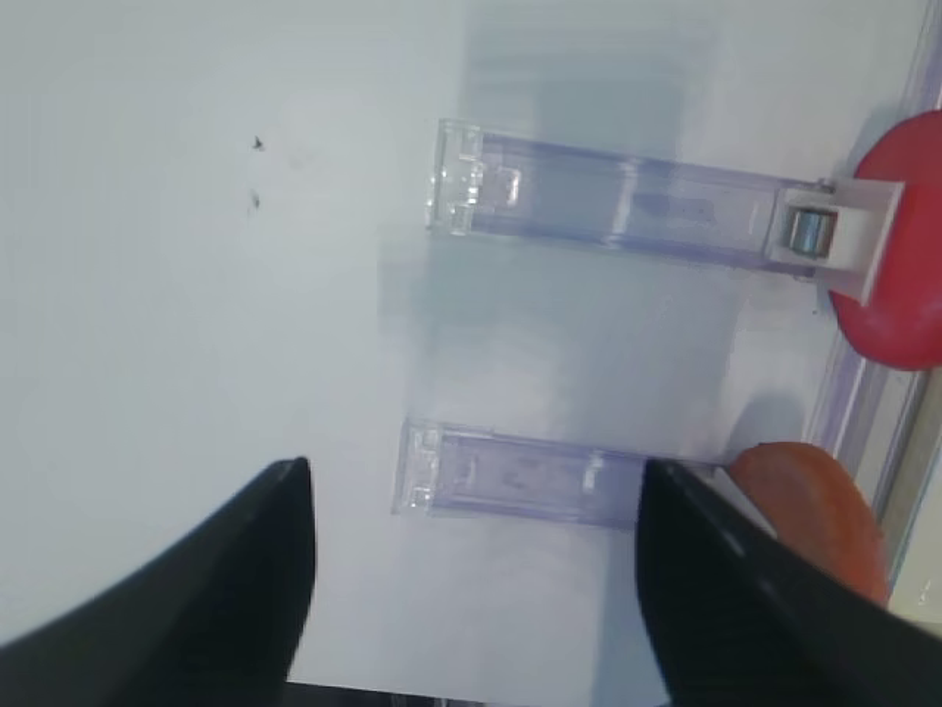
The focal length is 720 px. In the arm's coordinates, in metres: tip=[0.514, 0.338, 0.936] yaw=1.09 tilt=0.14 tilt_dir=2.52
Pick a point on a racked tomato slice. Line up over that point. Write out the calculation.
Racked tomato slice: at (905, 251)
Spot straight below the gripper: (462, 298)
Gap right in the image ≈ 0.132 m
Gap up in the image ≈ 0.024 m
Image right, in the arm's axes = (cos(yaw), sin(yaw)) = (cos(1.09), sin(1.09)) = (0.462, 0.887)
Image up, in the arm's axes = (-sin(yaw), cos(yaw)) = (-0.887, 0.462)
Move = gap right * image right + gap up * image up = 0.132 * (0.462, 0.887) + 0.024 * (-0.887, 0.462) = (0.040, 0.128) m
Goal = tip + move = (0.514, 0.338) + (0.040, 0.128) = (0.554, 0.466) m
Distance to move = sqrt(0.040^2 + 0.128^2) = 0.134 m
Already lined up (within 0.02 m)? 0.134 >= 0.02, so no
